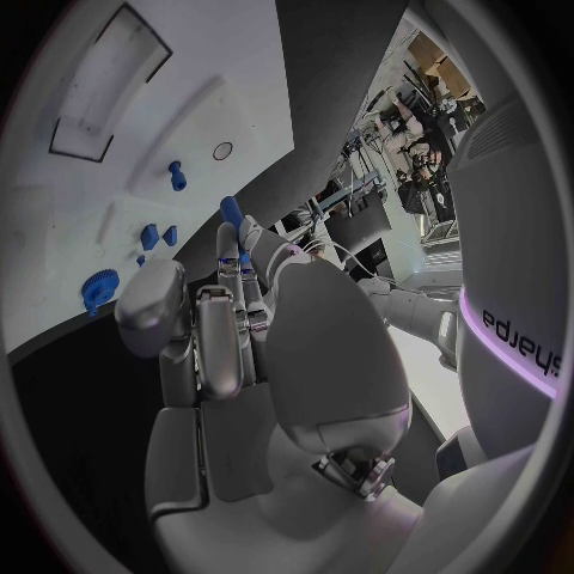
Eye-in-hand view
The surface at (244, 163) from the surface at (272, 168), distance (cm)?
8.7 centimeters.
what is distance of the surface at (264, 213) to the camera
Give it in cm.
44.1 centimeters.
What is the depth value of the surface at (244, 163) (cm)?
18.2 centimeters.
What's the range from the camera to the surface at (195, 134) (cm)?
9.8 centimeters.
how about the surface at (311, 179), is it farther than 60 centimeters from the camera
No.
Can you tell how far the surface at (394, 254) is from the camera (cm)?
258.4 centimeters.
